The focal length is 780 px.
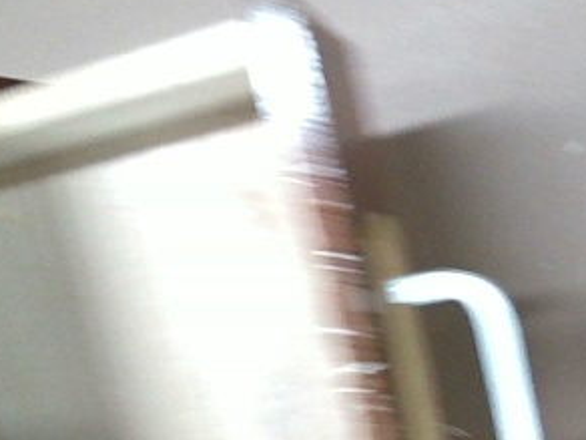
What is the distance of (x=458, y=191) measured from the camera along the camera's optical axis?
14.72 inches

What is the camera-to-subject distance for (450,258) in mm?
376

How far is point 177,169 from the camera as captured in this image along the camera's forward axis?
274 millimetres

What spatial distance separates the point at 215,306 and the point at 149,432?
51 millimetres

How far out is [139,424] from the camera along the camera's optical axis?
27.5 cm

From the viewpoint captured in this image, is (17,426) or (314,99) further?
(17,426)

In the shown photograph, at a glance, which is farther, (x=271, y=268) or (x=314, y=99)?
(x=271, y=268)

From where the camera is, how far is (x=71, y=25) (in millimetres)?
436

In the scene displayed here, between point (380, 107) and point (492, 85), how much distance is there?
0.055 metres

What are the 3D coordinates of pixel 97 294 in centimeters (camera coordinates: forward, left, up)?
(27.6, 6.7, -2.6)

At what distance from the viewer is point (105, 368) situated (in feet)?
0.904

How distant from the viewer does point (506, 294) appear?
0.368 metres

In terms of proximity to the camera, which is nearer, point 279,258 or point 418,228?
point 279,258

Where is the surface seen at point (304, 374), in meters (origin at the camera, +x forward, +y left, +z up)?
(0.266, -0.004, -0.054)

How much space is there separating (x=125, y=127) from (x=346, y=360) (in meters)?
0.111

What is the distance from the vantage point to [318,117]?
0.674ft

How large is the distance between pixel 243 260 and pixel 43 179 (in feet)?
0.232

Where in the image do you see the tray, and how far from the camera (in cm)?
(131, 414), 27.5 cm
